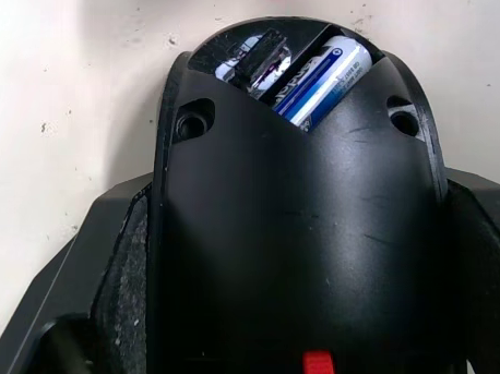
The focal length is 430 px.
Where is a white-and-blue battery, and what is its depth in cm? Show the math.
Pixel: (323, 80)
Edge pixels: (304, 64), (341, 99)
Size in pixels = √((341 - 304)² + (99 - 64)²) = 51 px
Actual size ≈ 1.1 cm
Distance = focal length × actual size / size in pixels = 430 × 1.1 / 51 = 9.3 cm
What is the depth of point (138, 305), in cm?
7.0
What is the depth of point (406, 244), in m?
0.077
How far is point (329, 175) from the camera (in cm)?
8.0
